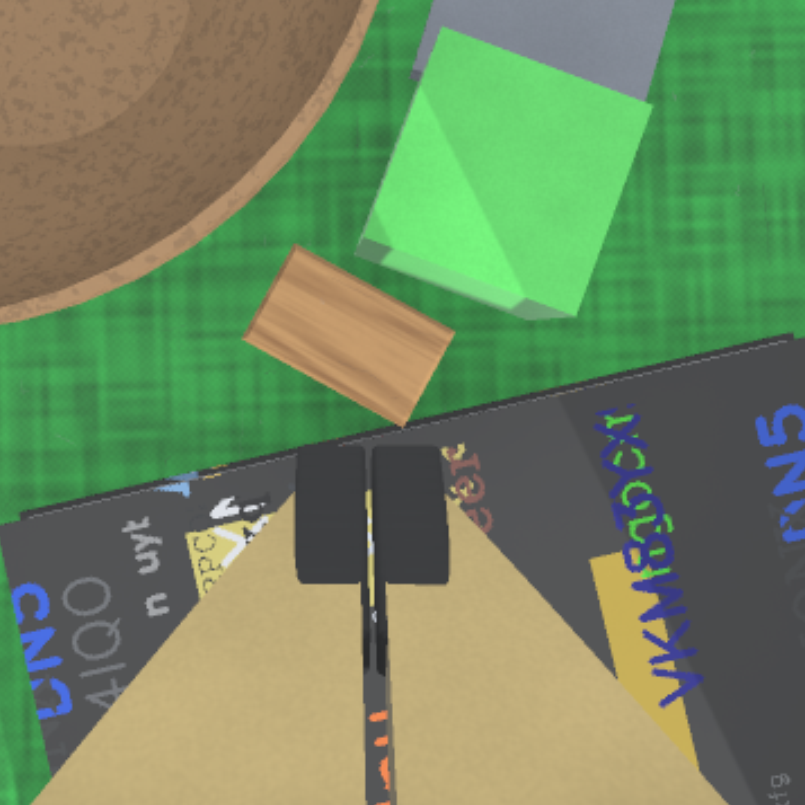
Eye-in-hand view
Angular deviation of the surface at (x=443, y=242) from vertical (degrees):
90°
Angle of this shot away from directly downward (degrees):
6°
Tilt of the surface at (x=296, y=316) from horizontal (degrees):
0°
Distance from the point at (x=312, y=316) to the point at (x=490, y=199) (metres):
0.051m
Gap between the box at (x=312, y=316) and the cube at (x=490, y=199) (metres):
0.010m
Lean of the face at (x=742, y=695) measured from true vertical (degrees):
90°
